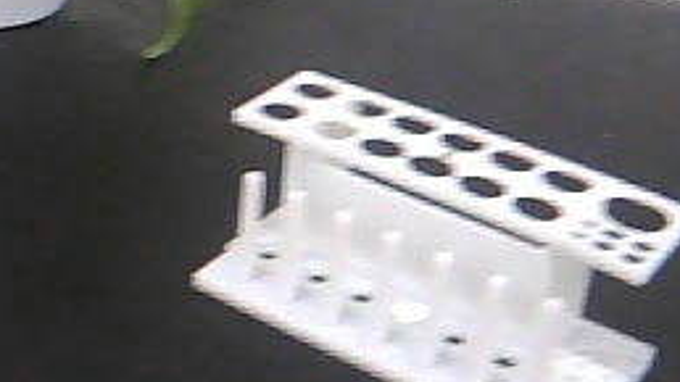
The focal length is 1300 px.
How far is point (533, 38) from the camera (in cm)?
100.8
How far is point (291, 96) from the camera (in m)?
0.692
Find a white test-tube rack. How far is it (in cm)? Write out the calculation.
Location: (430, 248)
Endpoints: (240, 181), (649, 345)
Apparent size = sqrt((649 - 240)^2 + (345 - 181)^2) = 441 px
Real size: about 22.7 cm
Depth = focal length * real size / apparent size = 1300 * 22.7 / 441 = 66.9 cm
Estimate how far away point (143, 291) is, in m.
0.694
